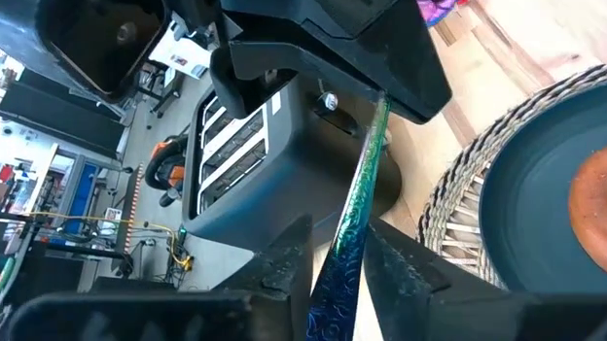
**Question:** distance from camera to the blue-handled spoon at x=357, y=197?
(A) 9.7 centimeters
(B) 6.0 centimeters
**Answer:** (A) 9.7 centimeters

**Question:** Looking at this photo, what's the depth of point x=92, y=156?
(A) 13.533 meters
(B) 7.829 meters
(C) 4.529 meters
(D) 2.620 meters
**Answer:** (C) 4.529 meters

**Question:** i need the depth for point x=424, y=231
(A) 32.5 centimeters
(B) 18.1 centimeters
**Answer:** (A) 32.5 centimeters

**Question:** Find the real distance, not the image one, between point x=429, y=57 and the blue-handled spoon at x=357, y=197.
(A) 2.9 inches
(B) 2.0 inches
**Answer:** (B) 2.0 inches

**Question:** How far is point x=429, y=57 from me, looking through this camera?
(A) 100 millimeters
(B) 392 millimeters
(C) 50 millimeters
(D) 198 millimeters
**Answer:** (A) 100 millimeters

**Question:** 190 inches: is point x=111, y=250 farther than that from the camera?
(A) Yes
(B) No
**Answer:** (B) No

